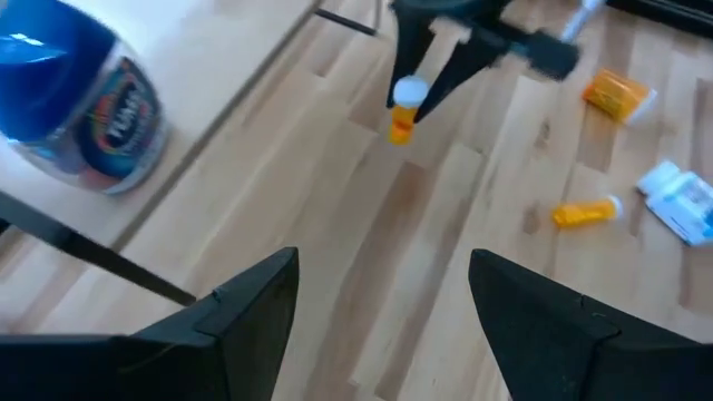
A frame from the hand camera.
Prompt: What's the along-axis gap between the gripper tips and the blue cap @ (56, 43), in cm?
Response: 6.6 centimeters in the pointing direction.

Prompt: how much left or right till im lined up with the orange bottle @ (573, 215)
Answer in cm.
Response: From here, 21.4 centimeters to the right.

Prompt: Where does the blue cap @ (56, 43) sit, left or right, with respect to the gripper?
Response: Left!

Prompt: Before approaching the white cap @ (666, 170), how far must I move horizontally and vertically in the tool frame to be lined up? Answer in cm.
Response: Go 31.8 centimeters to the right and 4.2 centimeters down.

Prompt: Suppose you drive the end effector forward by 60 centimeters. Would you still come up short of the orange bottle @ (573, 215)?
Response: No

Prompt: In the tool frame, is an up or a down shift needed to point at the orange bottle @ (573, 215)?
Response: Shift down.

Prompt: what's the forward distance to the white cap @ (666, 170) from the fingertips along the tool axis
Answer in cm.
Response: 27.5 centimeters ahead.

